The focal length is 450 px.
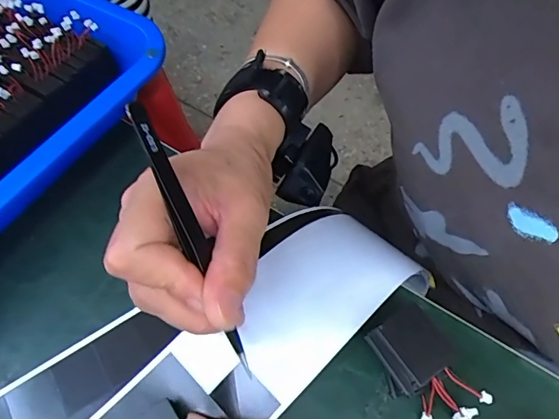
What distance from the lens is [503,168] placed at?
0.229 metres

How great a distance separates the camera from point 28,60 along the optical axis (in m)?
0.303

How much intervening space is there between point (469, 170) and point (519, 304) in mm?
84

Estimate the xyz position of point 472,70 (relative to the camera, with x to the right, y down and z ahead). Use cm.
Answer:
(9.6, -6.9, 22.5)

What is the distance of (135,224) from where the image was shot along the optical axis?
18.5 centimetres

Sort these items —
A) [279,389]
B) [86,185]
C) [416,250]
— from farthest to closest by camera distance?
[416,250] → [86,185] → [279,389]

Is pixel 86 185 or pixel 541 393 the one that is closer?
pixel 541 393

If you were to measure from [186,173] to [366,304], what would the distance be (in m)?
0.119

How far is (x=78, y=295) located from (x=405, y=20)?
9.57 inches

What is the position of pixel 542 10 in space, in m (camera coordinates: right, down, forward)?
(0.108, -0.082, 0.186)

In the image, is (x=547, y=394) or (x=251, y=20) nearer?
(x=547, y=394)

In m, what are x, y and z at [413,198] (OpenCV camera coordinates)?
(0.088, -0.007, 0.300)

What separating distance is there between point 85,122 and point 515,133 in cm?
23.6

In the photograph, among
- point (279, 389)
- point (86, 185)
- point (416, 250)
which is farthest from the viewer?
point (416, 250)

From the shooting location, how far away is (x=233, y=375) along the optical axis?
0.236m

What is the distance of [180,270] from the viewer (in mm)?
191

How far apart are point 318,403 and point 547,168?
0.523 ft

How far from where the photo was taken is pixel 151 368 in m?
0.239

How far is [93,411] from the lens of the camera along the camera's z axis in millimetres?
230

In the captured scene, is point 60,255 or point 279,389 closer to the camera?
point 279,389

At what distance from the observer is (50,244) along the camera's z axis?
0.927ft

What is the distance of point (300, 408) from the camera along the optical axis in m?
0.232

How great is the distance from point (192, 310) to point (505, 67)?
180mm
